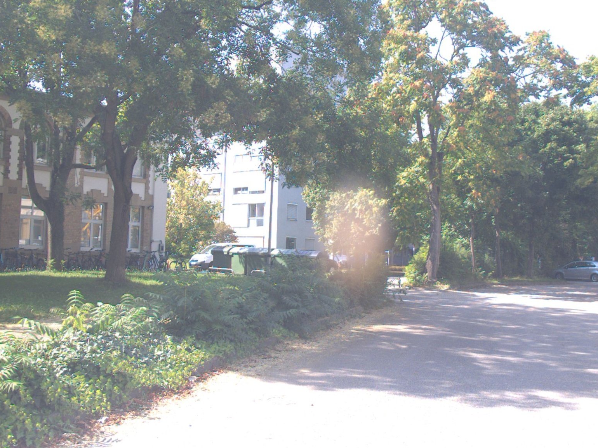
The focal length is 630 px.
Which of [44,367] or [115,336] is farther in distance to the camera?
[115,336]

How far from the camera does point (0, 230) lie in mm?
26969

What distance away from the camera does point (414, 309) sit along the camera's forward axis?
17.6 meters

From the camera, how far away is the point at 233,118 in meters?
9.73

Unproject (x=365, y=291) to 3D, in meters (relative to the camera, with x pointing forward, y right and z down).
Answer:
(16.46, 1.74, 1.68)

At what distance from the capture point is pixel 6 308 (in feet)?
36.5

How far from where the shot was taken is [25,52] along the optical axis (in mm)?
8217

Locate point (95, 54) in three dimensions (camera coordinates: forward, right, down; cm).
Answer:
(860, -282, -223)

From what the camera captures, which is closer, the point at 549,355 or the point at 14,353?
the point at 14,353

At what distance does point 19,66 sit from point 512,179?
26.5 m

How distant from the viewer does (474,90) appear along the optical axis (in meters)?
28.9

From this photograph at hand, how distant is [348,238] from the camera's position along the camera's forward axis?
145ft

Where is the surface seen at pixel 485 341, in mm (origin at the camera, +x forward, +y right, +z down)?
(11729, 3473, 2077)

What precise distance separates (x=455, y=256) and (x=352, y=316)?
61.3ft

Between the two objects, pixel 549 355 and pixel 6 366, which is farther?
pixel 549 355

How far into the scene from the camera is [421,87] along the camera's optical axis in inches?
991

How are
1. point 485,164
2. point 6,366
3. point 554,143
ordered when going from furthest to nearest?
1. point 554,143
2. point 485,164
3. point 6,366

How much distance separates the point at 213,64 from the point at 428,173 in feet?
65.7

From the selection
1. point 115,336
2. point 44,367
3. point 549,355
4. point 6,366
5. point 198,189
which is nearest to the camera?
point 6,366

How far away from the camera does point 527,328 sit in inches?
563

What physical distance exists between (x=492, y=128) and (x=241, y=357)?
22502 mm

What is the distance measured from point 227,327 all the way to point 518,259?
43.3 meters

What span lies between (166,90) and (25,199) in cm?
2167
